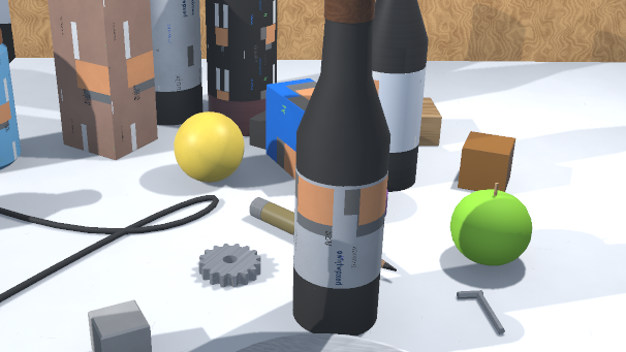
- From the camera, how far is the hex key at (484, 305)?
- 0.576 m
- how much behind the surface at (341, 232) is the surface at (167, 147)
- 0.315 m
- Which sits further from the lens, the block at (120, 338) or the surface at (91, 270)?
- the surface at (91, 270)
